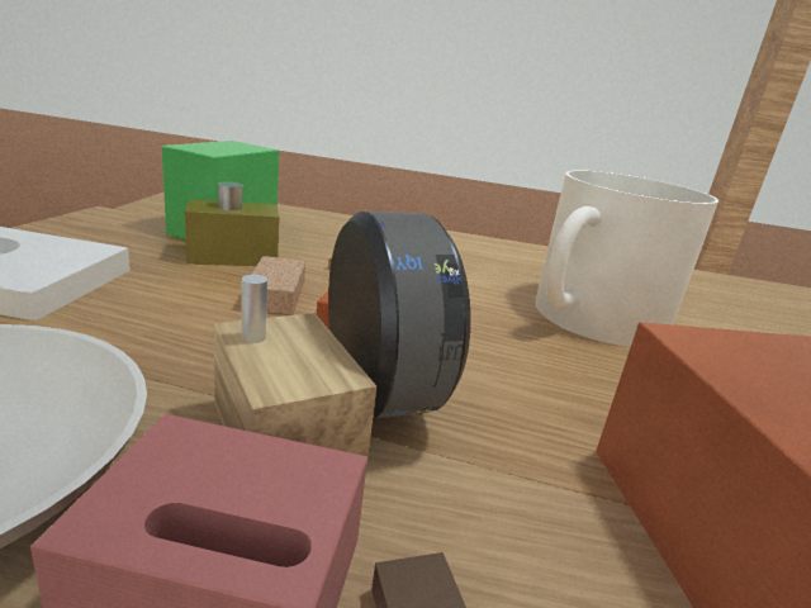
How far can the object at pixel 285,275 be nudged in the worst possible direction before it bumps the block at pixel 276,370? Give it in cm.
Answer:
7.6
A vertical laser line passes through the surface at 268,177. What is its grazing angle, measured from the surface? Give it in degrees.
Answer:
0
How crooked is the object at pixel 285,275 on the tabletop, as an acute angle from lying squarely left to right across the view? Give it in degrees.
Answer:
87
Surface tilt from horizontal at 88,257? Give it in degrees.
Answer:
1
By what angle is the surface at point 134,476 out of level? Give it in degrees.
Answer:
0
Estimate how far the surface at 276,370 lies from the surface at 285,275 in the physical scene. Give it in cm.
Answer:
14.9
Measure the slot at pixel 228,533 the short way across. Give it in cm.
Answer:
1.1
